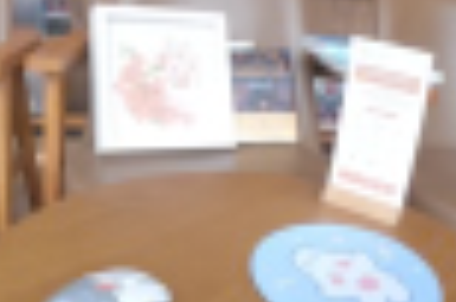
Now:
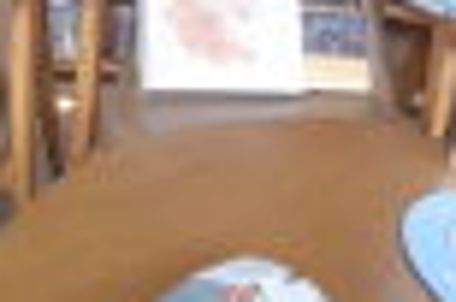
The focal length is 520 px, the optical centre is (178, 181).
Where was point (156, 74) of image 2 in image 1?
[108, 137]
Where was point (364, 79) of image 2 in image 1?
[292, 131]
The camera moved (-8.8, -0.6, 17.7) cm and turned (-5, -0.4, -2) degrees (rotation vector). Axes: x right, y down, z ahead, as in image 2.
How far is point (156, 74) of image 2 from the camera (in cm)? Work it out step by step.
Same point in image 1: (108, 137)
Lens distortion: small
Corrected for the turn = (108, 137) rotated by (5, 0.4, 2) degrees = (113, 89)
Disparity in x = 113 - 156 = -43 px
Pixels from centre = 113 - 178 = -65 px
Depth = (focal length * move right - pixels from centre * move ahead) / disparity = (520 * (-8.8) - (-65) * 17.7) / (-43) = (-4576 - (-1150.5)) / (-43) = -3425.5 / (-43) = 79.7 cm
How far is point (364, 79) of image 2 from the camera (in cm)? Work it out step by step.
Same point in image 1: (292, 131)
Lens distortion: too large to triangulate
Estimated depth: about 90.7 cm
